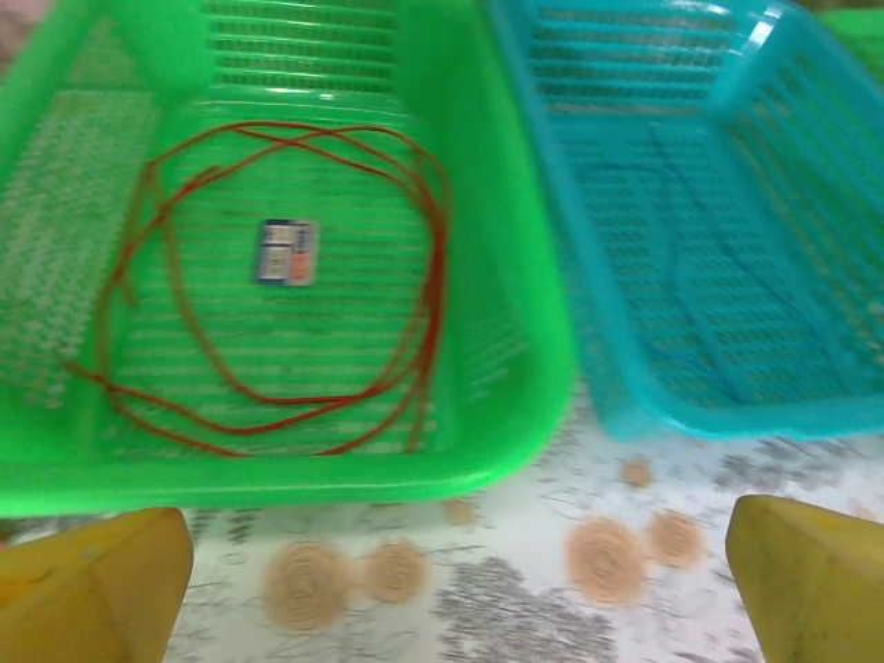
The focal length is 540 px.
The left/right gap between the gripper fingers and the blue basket located at [718, 415] measures 0.102m right.
The left/right gap between the gripper fingers and the small label located at [287, 252] measures 0.105m left.
In the pointing direction, the distance still to close between the jaws and the small label located at [287, 252] is 0.265m.
